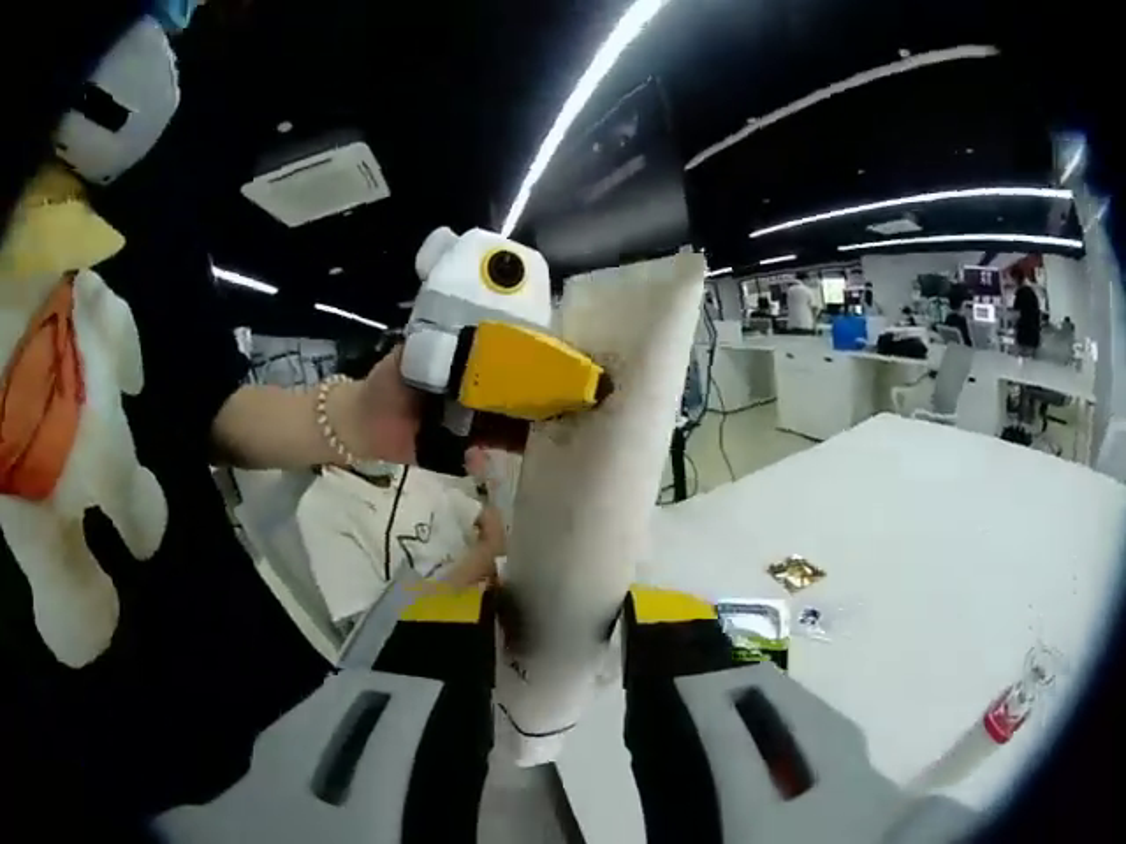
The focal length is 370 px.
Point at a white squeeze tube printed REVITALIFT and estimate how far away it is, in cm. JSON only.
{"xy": [588, 484], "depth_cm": 9.0}
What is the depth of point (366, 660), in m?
0.207
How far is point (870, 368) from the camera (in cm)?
197.8
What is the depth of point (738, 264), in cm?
493.4
